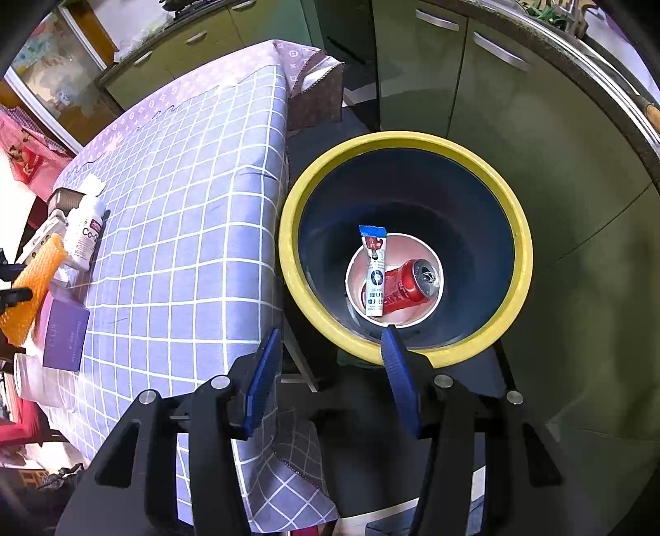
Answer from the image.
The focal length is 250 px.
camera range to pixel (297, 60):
29 cm
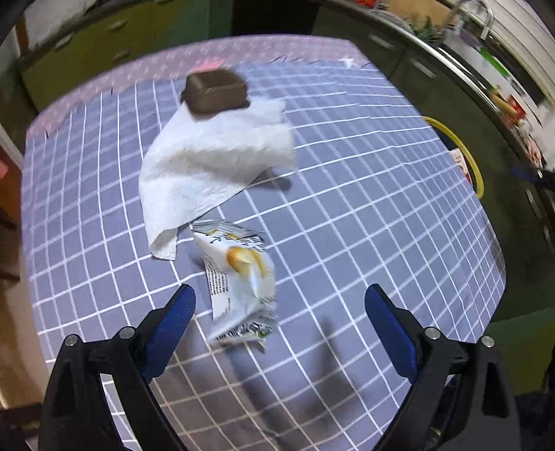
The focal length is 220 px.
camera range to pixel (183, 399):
11 cm
